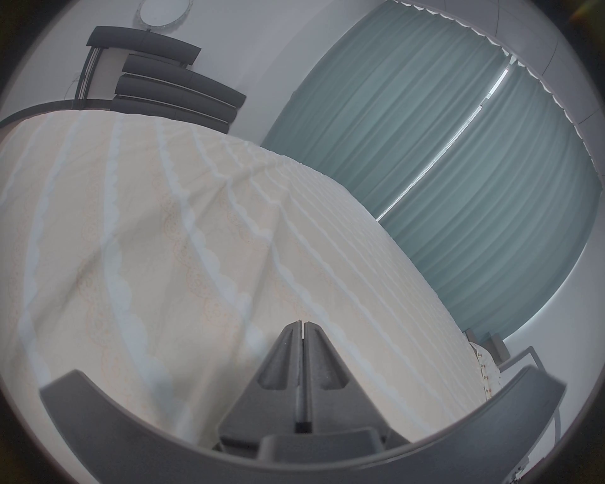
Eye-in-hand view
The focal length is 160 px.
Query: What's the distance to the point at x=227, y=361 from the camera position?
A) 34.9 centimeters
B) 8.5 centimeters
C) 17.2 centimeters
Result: B)
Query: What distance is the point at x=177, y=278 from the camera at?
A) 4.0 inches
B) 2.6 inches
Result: A)
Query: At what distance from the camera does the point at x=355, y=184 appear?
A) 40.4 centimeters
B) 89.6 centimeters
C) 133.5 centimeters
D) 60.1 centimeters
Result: C)
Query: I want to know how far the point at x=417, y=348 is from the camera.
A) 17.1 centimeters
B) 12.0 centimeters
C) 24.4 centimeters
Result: C)
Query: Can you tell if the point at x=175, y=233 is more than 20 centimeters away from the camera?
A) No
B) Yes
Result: A)
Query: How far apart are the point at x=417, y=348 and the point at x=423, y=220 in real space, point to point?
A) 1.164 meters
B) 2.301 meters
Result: A)
